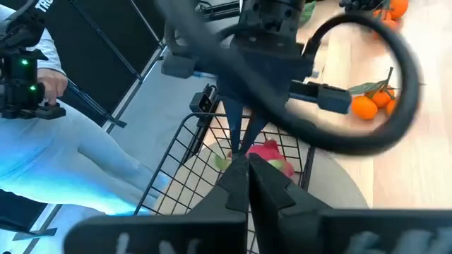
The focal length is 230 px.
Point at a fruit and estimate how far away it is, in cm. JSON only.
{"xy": [364, 109], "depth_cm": 38.4}
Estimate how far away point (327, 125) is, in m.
0.422
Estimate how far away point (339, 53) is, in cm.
51.6
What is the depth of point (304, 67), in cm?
15.9
